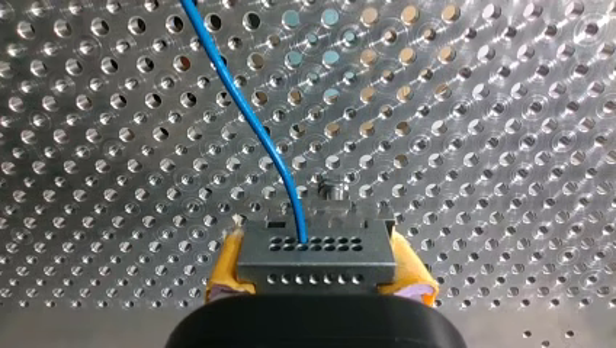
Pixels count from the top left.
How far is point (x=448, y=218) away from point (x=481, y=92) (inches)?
3.2 in
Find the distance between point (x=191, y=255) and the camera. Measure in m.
0.299 m
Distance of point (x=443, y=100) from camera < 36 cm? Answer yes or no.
Yes
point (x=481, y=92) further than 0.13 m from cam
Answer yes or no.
Yes
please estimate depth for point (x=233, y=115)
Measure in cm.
25.1 cm
